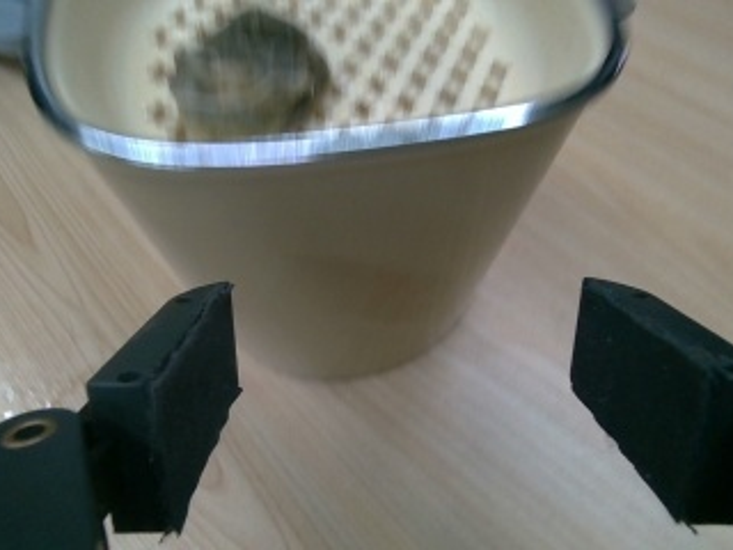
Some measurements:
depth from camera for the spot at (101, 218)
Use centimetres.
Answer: 24.9 cm
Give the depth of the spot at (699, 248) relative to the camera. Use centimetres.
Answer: 24.5 cm
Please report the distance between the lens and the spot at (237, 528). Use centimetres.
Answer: 17.8 cm
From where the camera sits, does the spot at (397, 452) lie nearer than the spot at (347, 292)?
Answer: no
